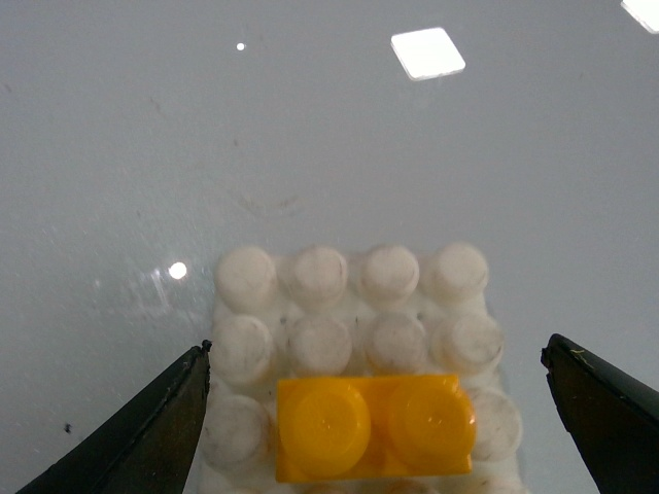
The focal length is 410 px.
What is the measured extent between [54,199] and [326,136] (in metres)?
0.16

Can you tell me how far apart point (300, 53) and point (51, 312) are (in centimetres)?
22.3

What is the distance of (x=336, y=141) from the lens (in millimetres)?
251

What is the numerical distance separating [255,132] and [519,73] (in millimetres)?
190

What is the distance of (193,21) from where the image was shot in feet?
0.98

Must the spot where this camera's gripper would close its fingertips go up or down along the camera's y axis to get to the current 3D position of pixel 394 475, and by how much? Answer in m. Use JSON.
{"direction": "down", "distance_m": 0.046}

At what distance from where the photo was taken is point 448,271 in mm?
184

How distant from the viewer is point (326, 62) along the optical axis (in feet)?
0.93

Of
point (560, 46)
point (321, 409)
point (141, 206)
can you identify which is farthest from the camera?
point (560, 46)

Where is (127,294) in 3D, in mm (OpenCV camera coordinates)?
(-100, 21, 201)

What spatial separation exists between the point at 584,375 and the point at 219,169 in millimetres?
206

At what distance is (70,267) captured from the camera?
0.21 m

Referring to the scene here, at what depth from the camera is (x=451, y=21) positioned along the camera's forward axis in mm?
313

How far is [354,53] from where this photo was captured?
290 mm

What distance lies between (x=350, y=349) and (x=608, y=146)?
0.721ft

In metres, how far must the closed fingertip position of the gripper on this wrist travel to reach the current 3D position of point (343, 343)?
0.07

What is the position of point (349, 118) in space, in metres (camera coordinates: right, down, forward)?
(0.013, -0.085, 0.260)

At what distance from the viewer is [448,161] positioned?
248 millimetres

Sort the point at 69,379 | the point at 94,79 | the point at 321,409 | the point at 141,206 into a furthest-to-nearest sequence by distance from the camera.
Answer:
the point at 94,79 → the point at 141,206 → the point at 69,379 → the point at 321,409

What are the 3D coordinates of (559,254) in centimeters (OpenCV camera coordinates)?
(12.5, 0.1, 22.1)

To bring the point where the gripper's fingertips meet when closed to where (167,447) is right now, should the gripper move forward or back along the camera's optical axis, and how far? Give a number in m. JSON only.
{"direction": "back", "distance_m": 0.023}

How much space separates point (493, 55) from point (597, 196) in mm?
130

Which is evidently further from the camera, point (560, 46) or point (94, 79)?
point (560, 46)

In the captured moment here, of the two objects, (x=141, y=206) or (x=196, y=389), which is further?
(x=141, y=206)

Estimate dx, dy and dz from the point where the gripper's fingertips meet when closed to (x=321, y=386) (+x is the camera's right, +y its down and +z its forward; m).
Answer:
(-0.011, 0.019, 0.023)

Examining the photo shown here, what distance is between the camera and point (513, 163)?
0.25 meters
